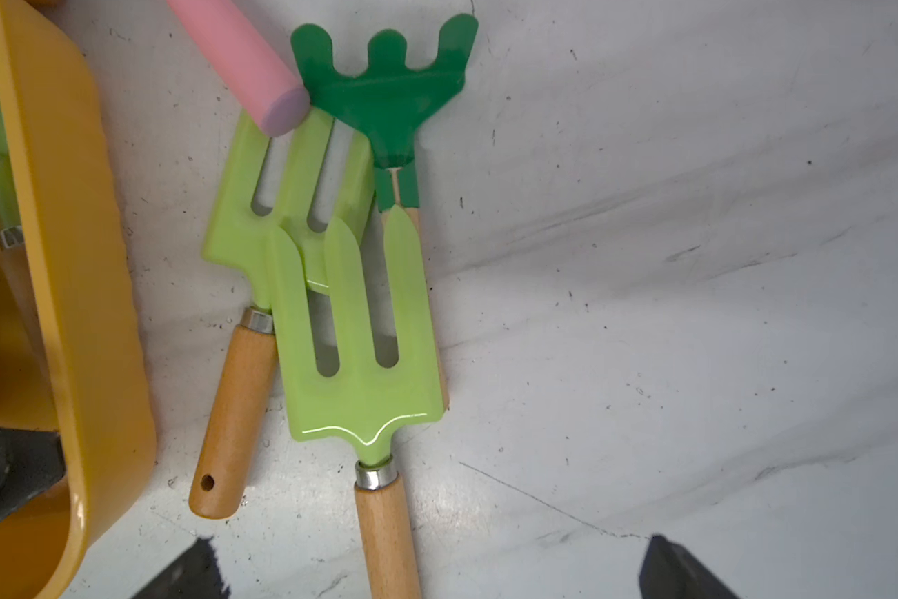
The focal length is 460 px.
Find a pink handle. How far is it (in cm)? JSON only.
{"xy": [267, 87], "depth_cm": 19.2}
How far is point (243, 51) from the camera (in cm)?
19.3
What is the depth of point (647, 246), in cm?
22.0
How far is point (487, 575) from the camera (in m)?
0.230
